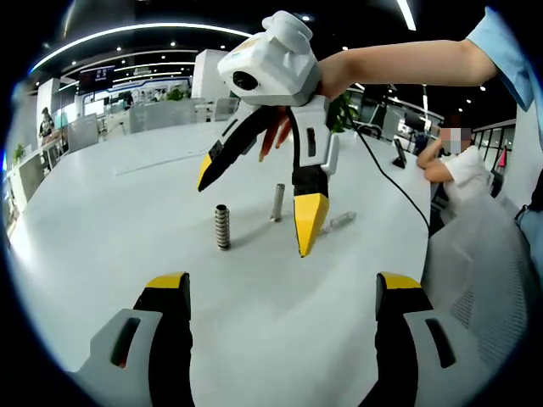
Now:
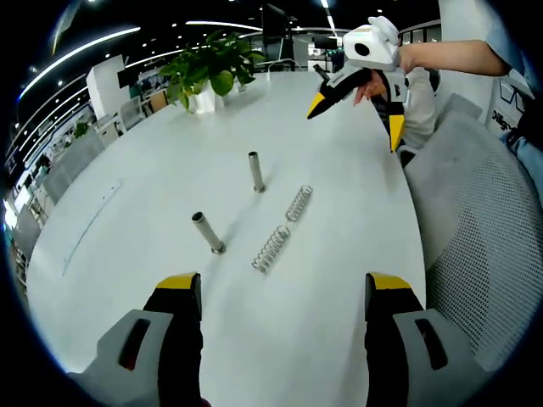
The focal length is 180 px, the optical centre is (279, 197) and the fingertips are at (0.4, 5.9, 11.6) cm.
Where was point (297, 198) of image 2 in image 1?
[341, 217]
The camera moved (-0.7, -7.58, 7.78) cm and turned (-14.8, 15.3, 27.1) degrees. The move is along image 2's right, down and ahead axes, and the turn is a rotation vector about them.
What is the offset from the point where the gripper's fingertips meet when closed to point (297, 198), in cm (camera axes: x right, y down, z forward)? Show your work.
Same point in image 1: (341, 217)
Lens distortion: small
With the camera's turn undone = (341, 217) rotated by (14.8, -15.3, -27.1) degrees = (284, 153)
Shift in y = 153 − 198 = -45 px
Pixels from centre = 153 − 197 = -44 px
Depth = (focal length × move down − pixels from centre × move ahead) ÷ shift = (180 × (-7.58) − (-44) × 7.78) ÷ (-45) = (-1364.4 − (-342.32)) ÷ (-45) = -1022.08 ÷ (-45) = 22.7 cm
Right of the camera = (x − centre x) × depth ÷ focal length = (297 − 279) × 22.7 ÷ 180 = 2.3 cm
Down from the camera = (y − centre y) × depth ÷ focal length = (198 − 197) × 22.7 ÷ 180 = 0.1 cm
Offset = (right, down, depth) − fingertips = (2.3, 0.1, 22.7) − (0.4, 5.9, 11.6) = (1.9, -5.8, 11.1) cm
Would closing now pinch that exact spot? no
